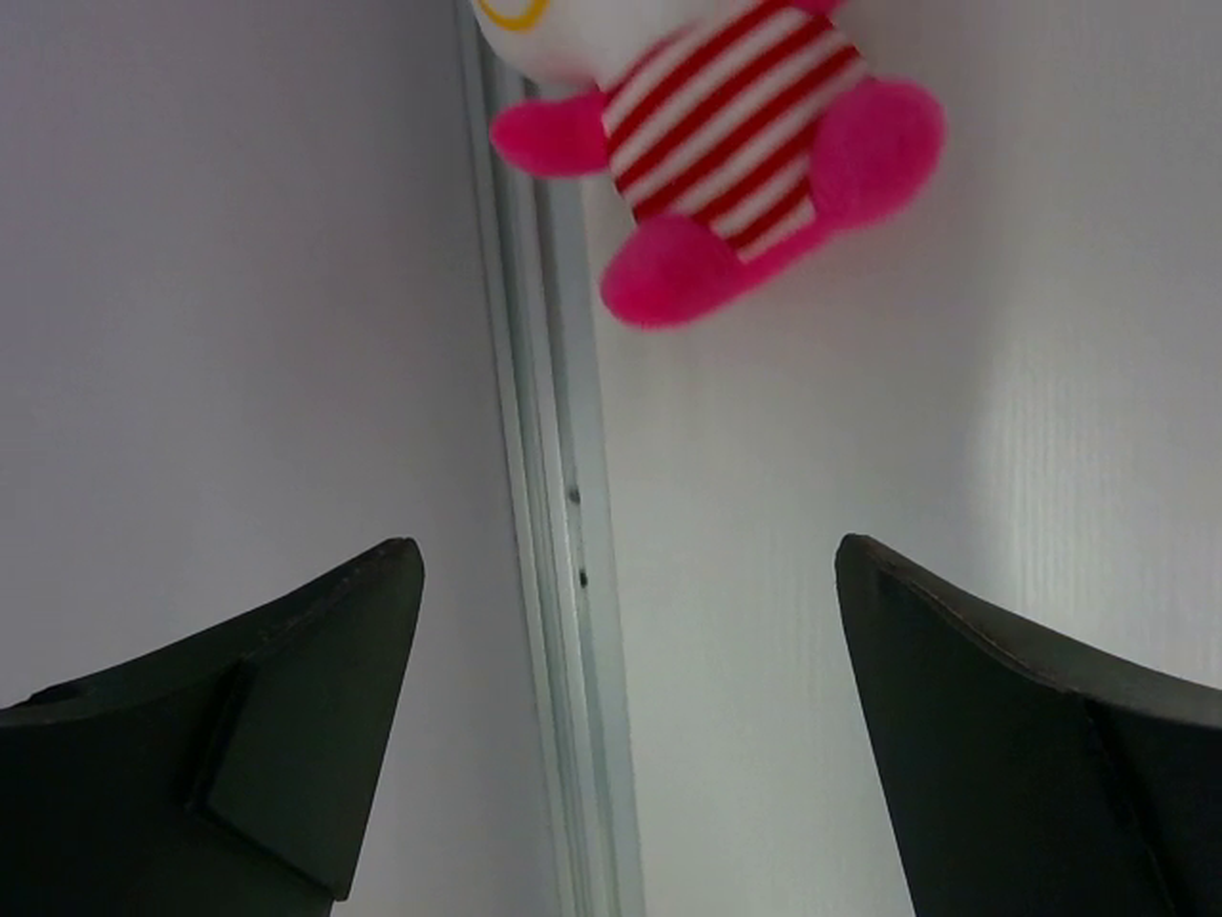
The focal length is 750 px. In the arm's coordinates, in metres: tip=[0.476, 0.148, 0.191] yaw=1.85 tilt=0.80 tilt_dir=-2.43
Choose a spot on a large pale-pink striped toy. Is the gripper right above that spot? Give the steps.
Large pale-pink striped toy: at (753, 142)
Spot straight below the gripper: (792, 447)
Error right in the picture ~ -0.001 m
Error up in the picture ~ 0.101 m
Picture right, in the arm's axes = (cos(yaw), sin(yaw)) = (cos(1.85), sin(1.85)) = (-0.276, 0.961)
Picture up, in the arm's axes = (-sin(yaw), cos(yaw)) = (-0.961, -0.276)
Move = error right * picture right + error up * picture up = -0.001 * (-0.276, 0.961) + 0.101 * (-0.961, -0.276) = (-0.097, -0.029) m
Target = tip + move = (0.476, 0.148) + (-0.097, -0.029) = (0.379, 0.119) m
Length of the move = sqrt((-0.097)**2 + (-0.029)**2) = 0.101 m
Lined up (within 0.02 m)? 0.101 >= 0.02, so no
